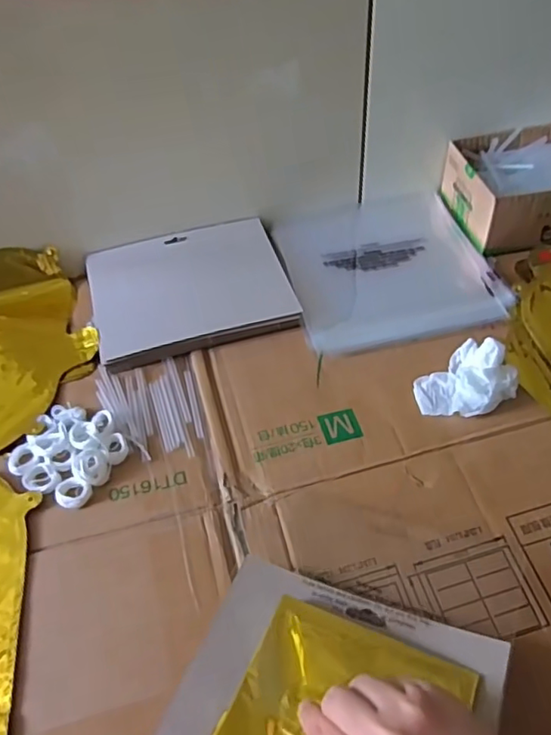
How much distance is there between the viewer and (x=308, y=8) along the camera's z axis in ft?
2.192

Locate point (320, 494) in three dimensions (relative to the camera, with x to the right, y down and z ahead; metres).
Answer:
(0.037, 0.106, 0.466)

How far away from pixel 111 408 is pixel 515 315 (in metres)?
0.409

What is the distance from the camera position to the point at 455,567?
421mm

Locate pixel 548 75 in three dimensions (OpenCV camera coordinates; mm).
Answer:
(329, -347, 718)

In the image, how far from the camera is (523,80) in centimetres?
72.2

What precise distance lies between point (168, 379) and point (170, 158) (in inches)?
11.23

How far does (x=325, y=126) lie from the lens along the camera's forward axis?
717 mm

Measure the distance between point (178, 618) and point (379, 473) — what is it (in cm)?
19.5

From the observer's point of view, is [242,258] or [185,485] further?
[242,258]

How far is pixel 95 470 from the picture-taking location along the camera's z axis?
49.1cm

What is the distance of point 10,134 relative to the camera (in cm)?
61.9

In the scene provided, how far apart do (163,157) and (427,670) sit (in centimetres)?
59.8

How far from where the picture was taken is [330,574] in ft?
1.387

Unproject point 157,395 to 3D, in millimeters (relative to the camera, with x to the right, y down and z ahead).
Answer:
(-109, 28, 548)

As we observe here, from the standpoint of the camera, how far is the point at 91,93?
2.149 ft

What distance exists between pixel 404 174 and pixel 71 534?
55.5 centimetres

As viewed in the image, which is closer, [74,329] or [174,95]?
[74,329]

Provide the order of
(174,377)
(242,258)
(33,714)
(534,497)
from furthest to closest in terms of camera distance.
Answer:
(242,258), (174,377), (534,497), (33,714)

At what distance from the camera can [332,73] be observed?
695mm

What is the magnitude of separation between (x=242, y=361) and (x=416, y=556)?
0.249 metres

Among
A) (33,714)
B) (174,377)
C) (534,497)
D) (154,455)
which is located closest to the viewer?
(33,714)

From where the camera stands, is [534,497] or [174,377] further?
[174,377]
